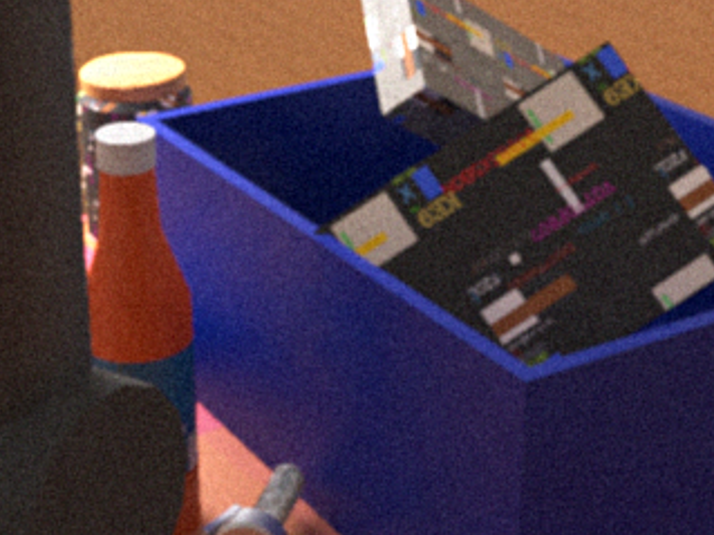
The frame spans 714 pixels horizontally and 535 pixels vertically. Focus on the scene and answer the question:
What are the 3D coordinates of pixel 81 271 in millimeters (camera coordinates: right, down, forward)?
(-106, 2, 631)

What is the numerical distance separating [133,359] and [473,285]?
0.181m

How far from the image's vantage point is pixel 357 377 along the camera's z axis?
85.8cm

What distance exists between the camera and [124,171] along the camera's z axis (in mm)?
826

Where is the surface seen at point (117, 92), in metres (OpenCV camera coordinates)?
(-0.175, -0.128, 1.199)

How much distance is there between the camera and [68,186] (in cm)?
61.0

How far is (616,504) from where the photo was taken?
78.8 centimetres

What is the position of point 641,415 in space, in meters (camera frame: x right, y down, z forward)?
(0.130, 0.068, 0.774)

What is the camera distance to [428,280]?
86.6cm

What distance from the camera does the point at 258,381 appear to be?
37.94 inches

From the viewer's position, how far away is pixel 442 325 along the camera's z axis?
77.5 centimetres

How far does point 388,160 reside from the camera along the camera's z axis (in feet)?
3.745

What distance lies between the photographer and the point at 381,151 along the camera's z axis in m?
1.135
